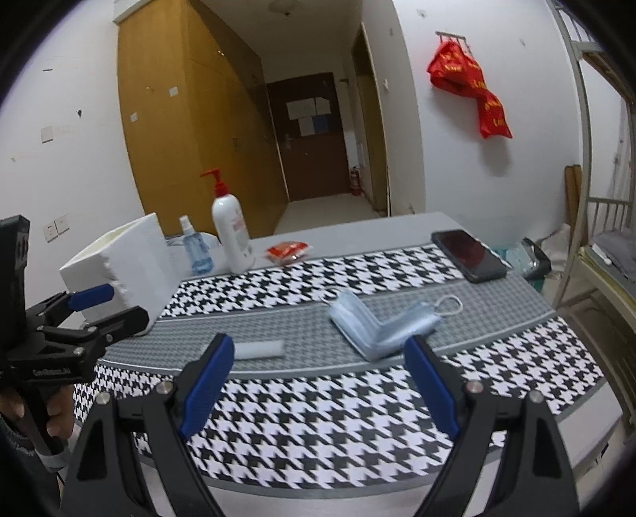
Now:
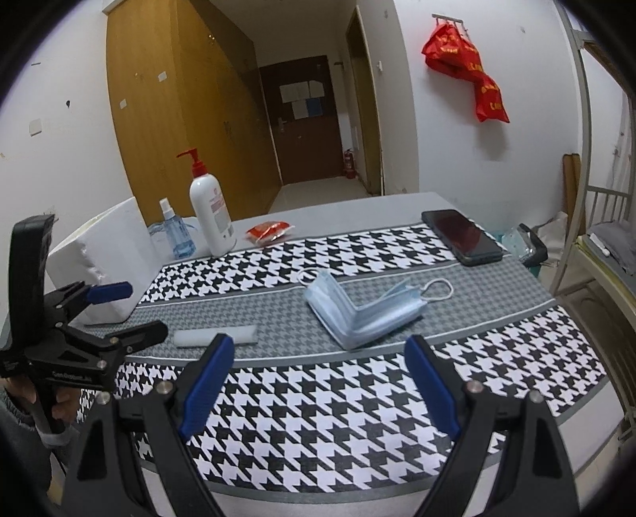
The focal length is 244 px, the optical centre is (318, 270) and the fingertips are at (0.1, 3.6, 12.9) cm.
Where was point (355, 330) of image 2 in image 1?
[379, 343]
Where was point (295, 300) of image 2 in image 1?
[318, 316]
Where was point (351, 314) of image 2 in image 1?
[376, 329]
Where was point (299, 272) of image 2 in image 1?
[320, 290]
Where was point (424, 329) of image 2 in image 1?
[437, 340]
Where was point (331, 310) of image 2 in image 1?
[355, 325]
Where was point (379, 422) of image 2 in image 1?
[401, 423]
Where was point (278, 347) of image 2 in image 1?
[305, 360]
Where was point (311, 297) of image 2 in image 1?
[335, 314]
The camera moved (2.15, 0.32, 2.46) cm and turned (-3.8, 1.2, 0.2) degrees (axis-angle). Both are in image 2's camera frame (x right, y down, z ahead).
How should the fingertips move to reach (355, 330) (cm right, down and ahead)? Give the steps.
In image 1: (379, 343)
Lens distortion: too large to triangulate
Estimated depth ≈ 20.2 cm
Right of the camera ≈ 3.2 cm
Down from the camera ≈ 5.1 cm
Offset = (right, down, depth) - fingertips = (3.2, 5.1, 20.2) - (0.1, 3.6, 12.9) = (3.1, 1.5, 7.3) cm
Between the fingers? no
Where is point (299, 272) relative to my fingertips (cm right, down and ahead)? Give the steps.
In image 1: (320, 290)
Lens distortion: small
With the camera's turn undone = (320, 290) rotated by (3.8, -1.2, -0.2) degrees = (315, 274)
Disparity in x = 315 - 299 = 16 px
Pixels from centre = 315 - 318 = -3 px
Depth = (focal length * move right - pixels from centre * move ahead) / disparity = (244 * 2.15 - (-3) * 2.46) / 16 = (524.6 - (-7.38)) / 16 = 531.98 / 16 = 33.2 cm
Right of the camera = (x - centre x) * depth / focal length = (299 - 318) * 33.2 / 244 = -2.6 cm
Down from the camera = (y - centre y) * depth / focal length = (272 - 270) * 33.2 / 244 = 0.3 cm
Offset = (right, down, depth) - fingertips = (-2.6, 0.3, 33.2) - (0.1, 3.6, 12.9) = (-2.7, -3.3, 20.3) cm
Between the fingers? no
